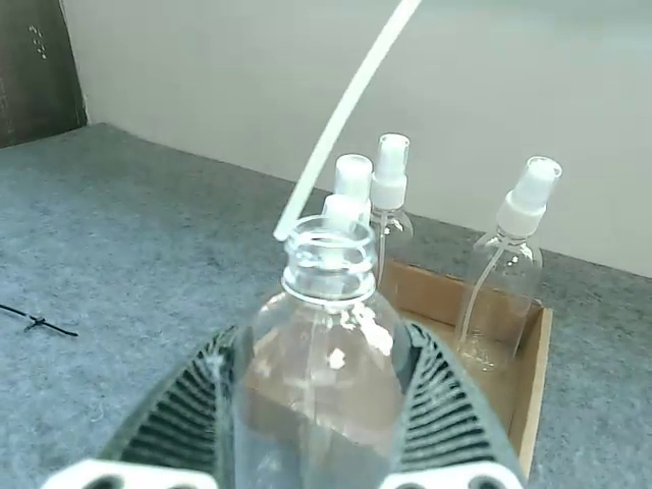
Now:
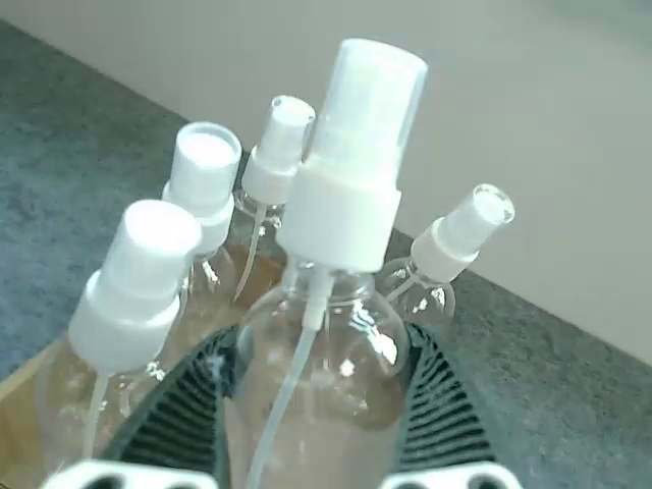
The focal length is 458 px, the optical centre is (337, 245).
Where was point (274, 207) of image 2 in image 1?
[392, 211]
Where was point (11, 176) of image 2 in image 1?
[203, 245]
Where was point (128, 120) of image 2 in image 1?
[266, 196]
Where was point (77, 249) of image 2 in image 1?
[258, 282]
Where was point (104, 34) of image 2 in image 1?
[238, 139]
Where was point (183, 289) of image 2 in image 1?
hidden
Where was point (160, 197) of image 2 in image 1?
hidden
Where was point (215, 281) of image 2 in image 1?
hidden
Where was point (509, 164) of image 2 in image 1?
[579, 155]
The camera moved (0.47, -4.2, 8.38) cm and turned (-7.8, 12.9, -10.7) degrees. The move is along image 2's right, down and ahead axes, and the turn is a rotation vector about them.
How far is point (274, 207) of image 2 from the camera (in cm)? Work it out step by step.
Match in image 1: (392, 211)
Lens distortion: small
With the camera's turn undone = (392, 211) rotated by (7.8, -12.9, 10.7) degrees = (300, 149)
Parallax in y = 149 - 207 = -58 px
Pixels from centre = 149 - 245 = -96 px
Depth = (focal length * move down - pixels from centre * move ahead) / parallax = (458 * (-4.2) - (-96) * 8.38) / (-58) = (-1923.6 - (-804.48)) / (-58) = -1119.12 / (-58) = 19.3 cm
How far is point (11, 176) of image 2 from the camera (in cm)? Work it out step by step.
Match in image 1: (203, 245)
Lens distortion: small
With the camera's turn undone = (203, 245) rotated by (7.8, -12.9, 10.7) degrees = (87, 141)
Parallax in x = 87 - 11 = 76 px
Pixels from centre = 87 - 337 = -250 px
Depth = (focal length * move right - pixels from centre * move ahead) / parallax = (458 * 0.47 - (-250) * 8.38) / 76 = (215.26 - (-2095)) / 76 = 2310.26 / 76 = 30.4 cm
